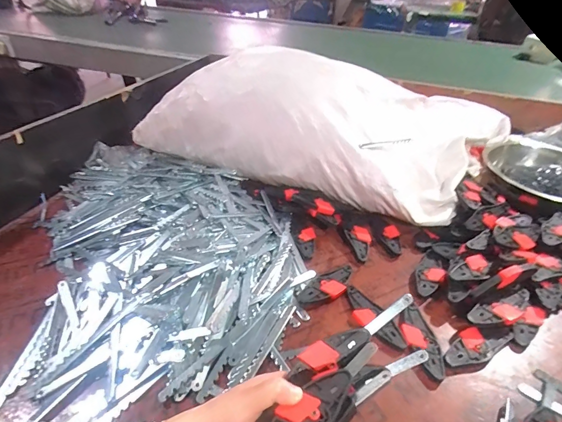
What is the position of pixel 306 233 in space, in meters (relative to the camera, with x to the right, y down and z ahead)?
(0.050, 0.044, 0.678)

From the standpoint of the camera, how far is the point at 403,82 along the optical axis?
1088 millimetres

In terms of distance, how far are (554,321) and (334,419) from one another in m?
0.448

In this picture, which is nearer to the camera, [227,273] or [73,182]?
[227,273]

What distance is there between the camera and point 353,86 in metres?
0.778

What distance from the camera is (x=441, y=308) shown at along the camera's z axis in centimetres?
55.9

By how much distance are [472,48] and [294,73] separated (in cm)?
104.9

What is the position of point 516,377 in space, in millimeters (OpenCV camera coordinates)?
(326, 230, 476)

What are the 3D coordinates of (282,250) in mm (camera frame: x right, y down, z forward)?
(2, 72, 627)

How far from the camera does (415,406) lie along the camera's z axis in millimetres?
438

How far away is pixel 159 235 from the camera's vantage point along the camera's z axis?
1.974 ft

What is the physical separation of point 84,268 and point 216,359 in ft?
0.910

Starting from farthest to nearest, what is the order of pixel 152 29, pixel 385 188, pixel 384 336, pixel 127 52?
1. pixel 152 29
2. pixel 127 52
3. pixel 385 188
4. pixel 384 336

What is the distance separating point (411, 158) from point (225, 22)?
137.0 centimetres

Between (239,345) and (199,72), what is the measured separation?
622 mm

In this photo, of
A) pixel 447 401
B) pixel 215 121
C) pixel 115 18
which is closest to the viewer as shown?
pixel 447 401

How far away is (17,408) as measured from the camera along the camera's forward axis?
40.1 cm

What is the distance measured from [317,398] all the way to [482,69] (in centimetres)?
162.4

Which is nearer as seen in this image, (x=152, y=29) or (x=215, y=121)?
(x=215, y=121)

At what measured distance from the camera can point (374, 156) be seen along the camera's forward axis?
2.281ft

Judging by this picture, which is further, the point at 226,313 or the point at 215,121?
the point at 215,121

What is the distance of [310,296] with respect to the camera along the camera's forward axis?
555mm

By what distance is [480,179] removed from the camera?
0.798 m
